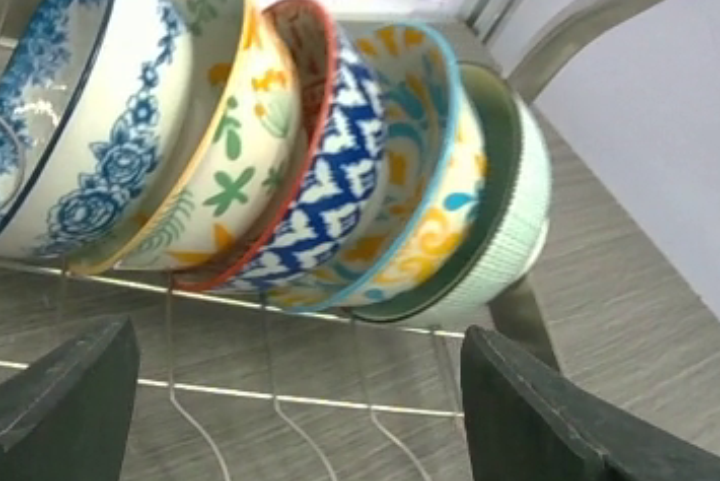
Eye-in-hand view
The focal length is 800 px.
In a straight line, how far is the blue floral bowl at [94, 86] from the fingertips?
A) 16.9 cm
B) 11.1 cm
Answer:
B)
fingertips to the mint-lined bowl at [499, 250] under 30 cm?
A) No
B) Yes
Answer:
B)
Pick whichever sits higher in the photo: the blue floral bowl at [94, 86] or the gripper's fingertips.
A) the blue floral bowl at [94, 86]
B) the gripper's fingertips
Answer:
A)
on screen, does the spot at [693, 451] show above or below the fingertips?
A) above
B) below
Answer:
B)
